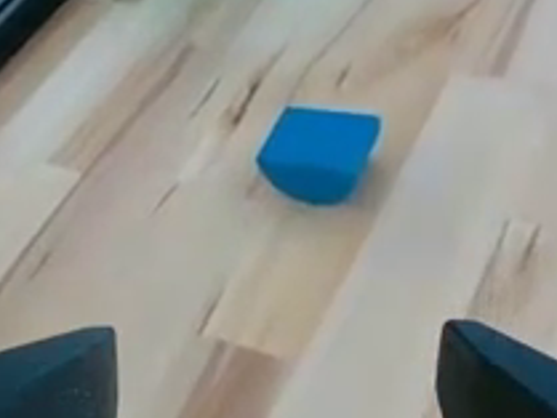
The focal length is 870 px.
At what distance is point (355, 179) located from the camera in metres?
0.315

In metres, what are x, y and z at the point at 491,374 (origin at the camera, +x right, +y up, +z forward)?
(0.022, -0.017, 0.092)

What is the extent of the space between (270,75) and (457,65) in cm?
8.1

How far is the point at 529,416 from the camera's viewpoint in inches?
3.30

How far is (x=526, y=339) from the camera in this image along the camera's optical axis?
27.4cm

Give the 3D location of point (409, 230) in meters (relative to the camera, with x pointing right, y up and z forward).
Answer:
(0.046, -0.008, 0.314)

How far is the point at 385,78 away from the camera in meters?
0.373

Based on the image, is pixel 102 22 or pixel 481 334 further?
pixel 102 22

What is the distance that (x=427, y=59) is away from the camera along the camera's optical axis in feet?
1.232

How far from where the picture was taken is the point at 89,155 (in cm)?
38.2

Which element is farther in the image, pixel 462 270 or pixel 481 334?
pixel 462 270

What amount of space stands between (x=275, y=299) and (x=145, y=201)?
0.264 feet

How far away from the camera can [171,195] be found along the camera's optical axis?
352 millimetres

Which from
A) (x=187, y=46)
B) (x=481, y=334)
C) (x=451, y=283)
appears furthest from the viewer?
(x=187, y=46)

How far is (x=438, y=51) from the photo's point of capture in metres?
0.377

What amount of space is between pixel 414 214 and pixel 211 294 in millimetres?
79

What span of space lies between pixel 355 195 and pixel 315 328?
0.061 metres

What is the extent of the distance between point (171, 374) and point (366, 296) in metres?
0.071

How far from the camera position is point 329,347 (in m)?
0.287

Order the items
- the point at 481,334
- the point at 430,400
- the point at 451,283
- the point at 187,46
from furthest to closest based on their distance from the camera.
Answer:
the point at 187,46
the point at 451,283
the point at 430,400
the point at 481,334

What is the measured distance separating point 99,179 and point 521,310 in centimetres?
18.2

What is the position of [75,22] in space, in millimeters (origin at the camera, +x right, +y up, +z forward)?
(-110, 101, 461)
